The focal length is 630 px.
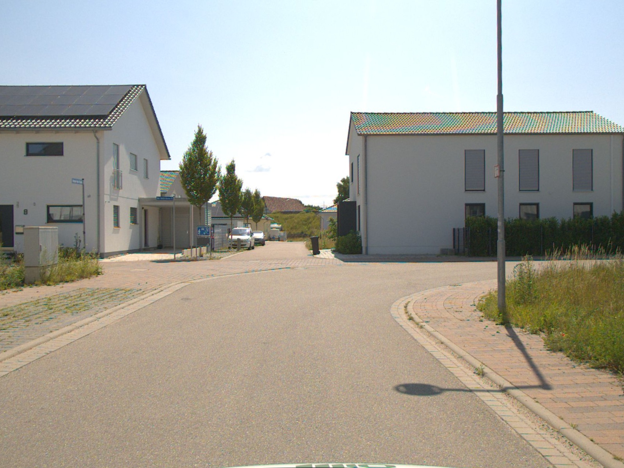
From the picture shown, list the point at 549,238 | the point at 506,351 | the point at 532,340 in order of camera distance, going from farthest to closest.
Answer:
1. the point at 549,238
2. the point at 532,340
3. the point at 506,351

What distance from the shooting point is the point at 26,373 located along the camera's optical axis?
6619 millimetres

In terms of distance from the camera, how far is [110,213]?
31429 mm

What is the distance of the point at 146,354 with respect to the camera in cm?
781

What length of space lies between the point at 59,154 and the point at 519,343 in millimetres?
27301

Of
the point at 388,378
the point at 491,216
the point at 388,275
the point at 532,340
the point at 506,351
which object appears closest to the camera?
the point at 388,378

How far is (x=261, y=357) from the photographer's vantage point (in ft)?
25.7

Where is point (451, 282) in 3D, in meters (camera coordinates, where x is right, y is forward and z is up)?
(4.26, 19.15, -1.42)

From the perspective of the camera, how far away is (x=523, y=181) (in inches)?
1306

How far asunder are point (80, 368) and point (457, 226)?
28107mm

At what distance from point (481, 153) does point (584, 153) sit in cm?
548

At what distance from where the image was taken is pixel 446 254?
30.9 metres

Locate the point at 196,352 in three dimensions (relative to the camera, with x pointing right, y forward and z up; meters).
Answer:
(-1.44, 7.87, -1.42)

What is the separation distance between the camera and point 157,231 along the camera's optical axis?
41.2m

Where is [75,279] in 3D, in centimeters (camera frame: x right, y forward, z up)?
(-653, 1742, -121)

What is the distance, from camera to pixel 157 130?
1564 inches

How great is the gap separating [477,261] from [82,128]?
19.3m

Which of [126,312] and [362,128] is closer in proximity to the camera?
[126,312]

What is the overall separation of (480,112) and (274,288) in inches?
968

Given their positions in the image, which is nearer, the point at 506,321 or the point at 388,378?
the point at 388,378

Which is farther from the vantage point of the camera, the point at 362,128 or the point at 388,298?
the point at 362,128

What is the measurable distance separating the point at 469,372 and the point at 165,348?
3.82 m

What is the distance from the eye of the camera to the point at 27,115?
31.2 m
